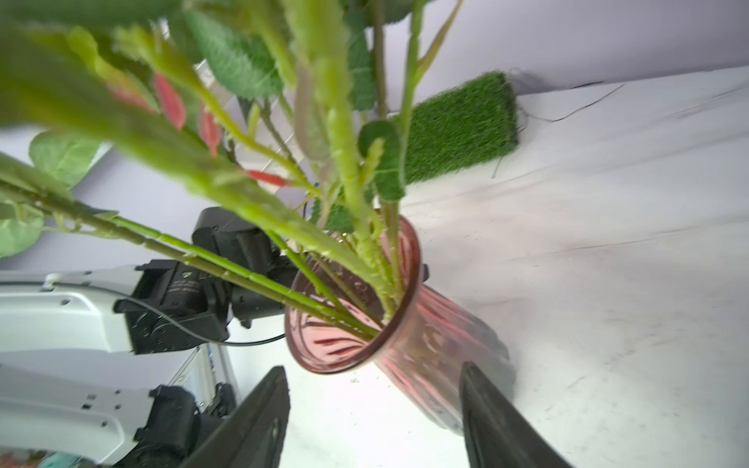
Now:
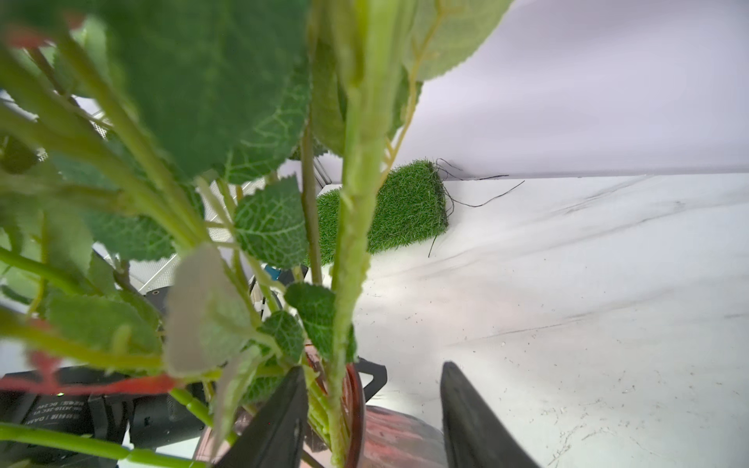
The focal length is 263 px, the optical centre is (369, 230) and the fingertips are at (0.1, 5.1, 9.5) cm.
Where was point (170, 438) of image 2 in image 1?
[260, 312]
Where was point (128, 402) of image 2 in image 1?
[227, 285]
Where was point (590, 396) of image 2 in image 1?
[670, 308]
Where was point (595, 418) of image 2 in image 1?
[670, 328]
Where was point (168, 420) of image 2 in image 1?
[256, 299]
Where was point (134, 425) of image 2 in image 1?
[233, 302]
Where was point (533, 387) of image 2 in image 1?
[599, 298]
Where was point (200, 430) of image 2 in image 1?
[280, 309]
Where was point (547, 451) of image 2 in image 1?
[606, 353]
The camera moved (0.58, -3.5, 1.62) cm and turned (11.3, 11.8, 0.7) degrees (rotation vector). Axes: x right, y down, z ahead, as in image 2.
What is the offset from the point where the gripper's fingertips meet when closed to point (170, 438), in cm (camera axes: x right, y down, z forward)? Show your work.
In image 1: (260, 312)
Lens distortion: small, but non-square pixels can throw off triangulation
Depth by eye ≈ 20.9 cm
Right of the camera ≈ -15.9 cm
Down from the camera ≈ 15.5 cm
Offset = (right, down, depth) - fingertips = (-15.9, 15.5, 20.9) - (0.1, 5.1, 9.5) = (-16.0, 10.4, 11.4) cm
Between the fingers? no
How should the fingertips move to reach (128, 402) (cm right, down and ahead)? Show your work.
In image 1: (227, 285)
Lens distortion: small, but non-square pixels can throw off triangulation
Depth by eye ≈ 20.0 cm
Right of the camera ≈ -18.4 cm
Down from the camera ≈ 12.3 cm
Offset = (right, down, depth) - fingertips = (-18.4, 12.3, 20.0) - (0.1, 5.1, 9.5) = (-18.5, 7.2, 10.5) cm
Between the fingers? no
